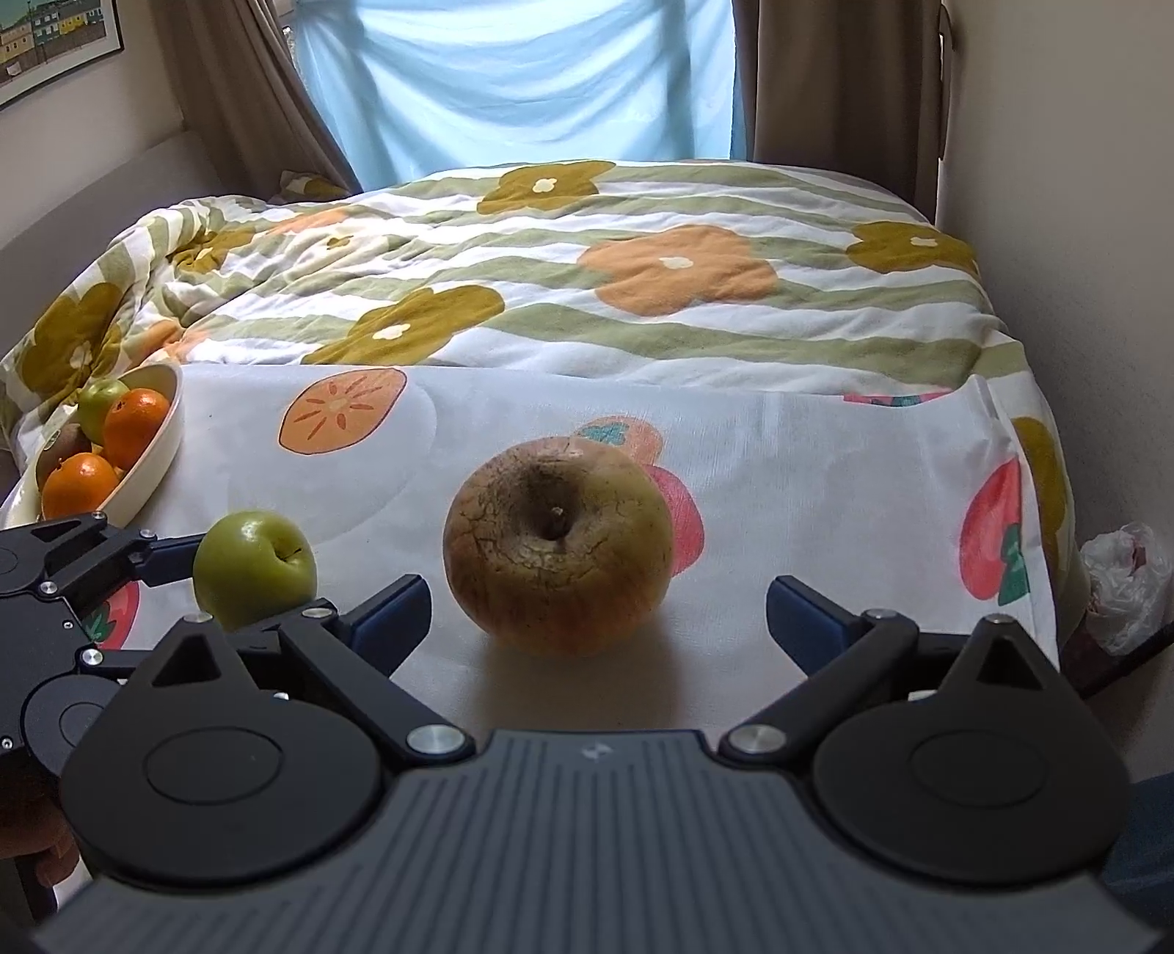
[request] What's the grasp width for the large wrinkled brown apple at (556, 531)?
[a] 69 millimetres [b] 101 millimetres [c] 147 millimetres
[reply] a
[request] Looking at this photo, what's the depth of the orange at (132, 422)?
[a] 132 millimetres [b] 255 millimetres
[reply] b
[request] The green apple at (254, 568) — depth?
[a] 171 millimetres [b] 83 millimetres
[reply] a
